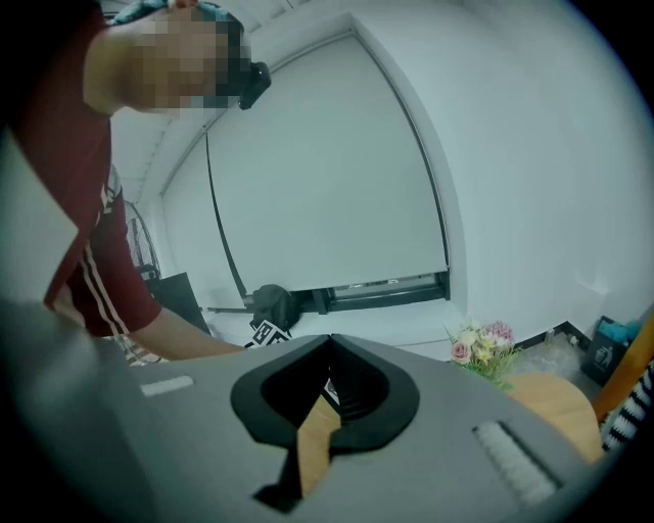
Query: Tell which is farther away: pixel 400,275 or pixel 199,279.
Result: Pixel 199,279
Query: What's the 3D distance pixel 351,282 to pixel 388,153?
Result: 32.4 inches
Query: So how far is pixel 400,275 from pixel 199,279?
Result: 92.5 inches
